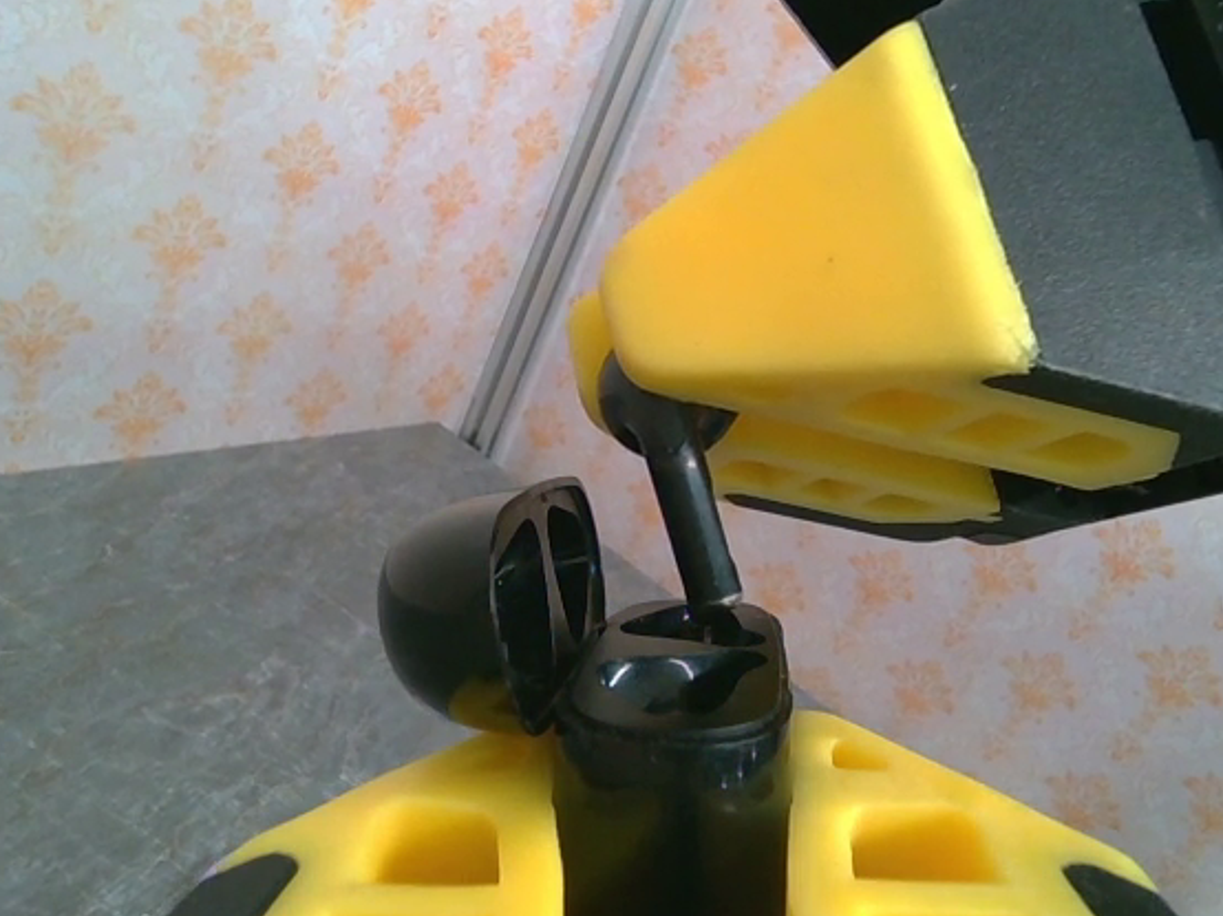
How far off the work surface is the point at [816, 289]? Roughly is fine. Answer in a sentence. Its height is 13 inches.
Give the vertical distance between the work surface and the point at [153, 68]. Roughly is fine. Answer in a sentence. It's 10 inches up.
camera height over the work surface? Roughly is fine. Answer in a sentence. It's 14 inches up.
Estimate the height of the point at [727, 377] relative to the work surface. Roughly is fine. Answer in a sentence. It's 13 inches up.
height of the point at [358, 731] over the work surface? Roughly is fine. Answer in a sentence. Its height is 0 inches.
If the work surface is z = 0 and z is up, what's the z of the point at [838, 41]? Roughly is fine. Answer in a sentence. It's 15 inches up.
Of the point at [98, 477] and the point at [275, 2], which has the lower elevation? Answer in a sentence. It's the point at [98, 477].
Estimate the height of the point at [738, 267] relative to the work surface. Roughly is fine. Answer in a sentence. It's 13 inches up.
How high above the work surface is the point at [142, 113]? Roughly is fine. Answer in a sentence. Its height is 9 inches.
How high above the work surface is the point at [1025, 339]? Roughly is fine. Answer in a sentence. Its height is 13 inches.
